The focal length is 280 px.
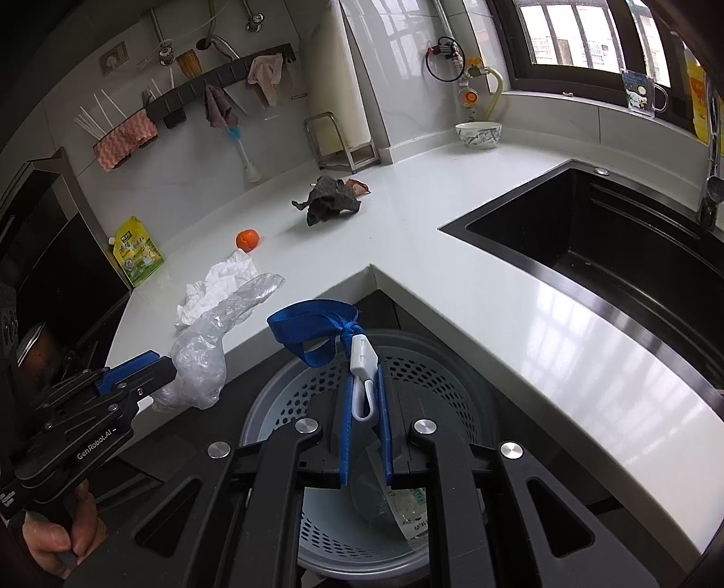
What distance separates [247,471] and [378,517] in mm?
381

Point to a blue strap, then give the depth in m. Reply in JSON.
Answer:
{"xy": [312, 326], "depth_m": 0.149}

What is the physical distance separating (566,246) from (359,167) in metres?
0.511

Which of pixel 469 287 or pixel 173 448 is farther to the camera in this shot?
pixel 173 448

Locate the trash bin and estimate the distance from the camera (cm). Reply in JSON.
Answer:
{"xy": [407, 375], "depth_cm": 34.1}

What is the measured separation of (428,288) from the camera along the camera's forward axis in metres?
0.249

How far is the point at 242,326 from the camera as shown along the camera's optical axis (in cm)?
28.8

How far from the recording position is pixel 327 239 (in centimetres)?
38.1

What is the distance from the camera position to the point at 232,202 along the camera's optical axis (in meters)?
0.683

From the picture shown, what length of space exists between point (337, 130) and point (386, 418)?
0.626 metres

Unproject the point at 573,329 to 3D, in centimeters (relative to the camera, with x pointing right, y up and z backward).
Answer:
(16.0, -1.6, -16.9)

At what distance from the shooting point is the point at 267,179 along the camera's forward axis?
2.307ft

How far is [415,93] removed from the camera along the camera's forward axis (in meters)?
0.525

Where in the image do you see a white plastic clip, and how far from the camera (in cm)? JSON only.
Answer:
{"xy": [362, 375], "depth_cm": 11.1}

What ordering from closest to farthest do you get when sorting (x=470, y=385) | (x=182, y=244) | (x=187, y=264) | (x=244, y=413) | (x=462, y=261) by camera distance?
(x=470, y=385), (x=462, y=261), (x=244, y=413), (x=187, y=264), (x=182, y=244)

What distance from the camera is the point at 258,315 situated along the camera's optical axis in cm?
29.6

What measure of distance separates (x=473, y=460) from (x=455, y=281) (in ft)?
0.648

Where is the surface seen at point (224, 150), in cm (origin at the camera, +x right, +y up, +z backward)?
(-38.0, 43.2, -60.2)

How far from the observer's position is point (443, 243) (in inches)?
11.57

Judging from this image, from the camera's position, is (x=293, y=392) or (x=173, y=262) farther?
(x=173, y=262)
